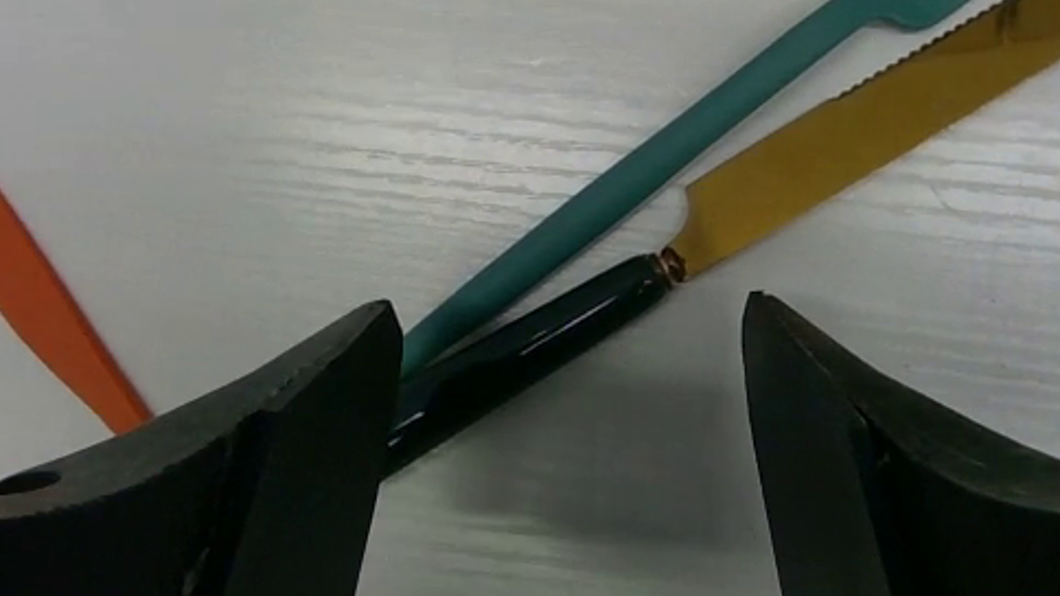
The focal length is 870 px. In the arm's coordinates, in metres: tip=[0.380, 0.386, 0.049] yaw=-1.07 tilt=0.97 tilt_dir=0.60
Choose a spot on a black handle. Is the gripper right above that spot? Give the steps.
Black handle: pixel (552, 340)
Spot straight below the gripper: (577, 320)
Error right in the image ≈ -0.005 m
Error up in the image ≈ -0.003 m
Image right, in the arm's axes = (cos(yaw), sin(yaw)) = (cos(-1.07), sin(-1.07)) = (0.480, -0.877)
Image up, in the arm's axes = (-sin(yaw), cos(yaw)) = (0.877, 0.480)
Move = error right × image right + error up × image up = -0.005 × (0.480, -0.877) + (-0.003) × (0.877, 0.480) = (-0.005, 0.003) m
Goal = tip + move = (0.380, 0.386) + (-0.005, 0.003) = (0.375, 0.389) m
Length of the move = √((-0.005)² + 0.003²) = 0.006 m
Lined up (within 0.02 m)? 0.006 < 0.02, so yes
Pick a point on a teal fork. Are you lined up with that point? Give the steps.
Teal fork: pixel (772, 73)
Spot straight below the gripper: (577, 320)
Error right in the image ≈ 0.035 m
Error up in the image ≈ 0.043 m
Image right, in the arm's axes = (cos(yaw), sin(yaw)) = (cos(-1.07), sin(-1.07)) = (0.480, -0.877)
Image up, in the arm's axes = (-sin(yaw), cos(yaw)) = (0.877, 0.480)
Move = error right × image right + error up × image up = 0.035 × (0.480, -0.877) + 0.043 × (0.877, 0.480) = (0.055, -0.010) m
Goal = tip + move = (0.380, 0.386) + (0.055, -0.010) = (0.435, 0.376) m
Length of the move = √(0.055² + (-0.010)²) = 0.056 m
Lined up (within 0.02 m)? 0.056 ≥ 0.02, so no
